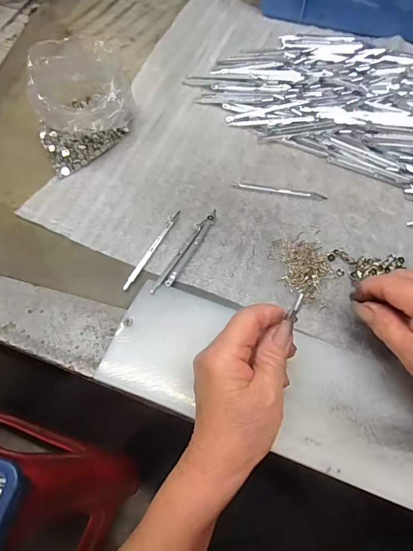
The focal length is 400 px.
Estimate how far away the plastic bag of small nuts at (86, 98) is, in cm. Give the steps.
Endpoints: (67, 37), (67, 176)
Real span ≈ 14.0 cm
Span in the image = 176 − 37 = 139 px
Depth = focal length × real span / span in the image = 400 × 14.0 / 139 = 40.3 cm
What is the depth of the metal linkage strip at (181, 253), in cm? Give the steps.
Endpoints: (215, 210), (154, 293)
Real span ≈ 9.4 cm
Span in the image = √((215 − 154)² + (293 − 210)²) = 103 px
Depth = focal length × real span / span in the image = 400 × 9.4 / 103 = 36.5 cm
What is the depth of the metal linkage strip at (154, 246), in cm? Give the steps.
Endpoints: (177, 211), (123, 291)
Real span ≈ 8.8 cm
Span in the image = √((177 − 123)² + (291 − 211)²) = 97 px
Depth = focal length × real span / span in the image = 400 × 8.8 / 97 = 36.3 cm
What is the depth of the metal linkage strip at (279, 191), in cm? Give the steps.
Endpoints: (231, 185), (327, 198)
Real span ≈ 9.7 cm
Span in the image = √((327 − 231)² + (198 − 185)²) = 97 px
Depth = focal length × real span / span in the image = 400 × 9.7 / 97 = 40.0 cm
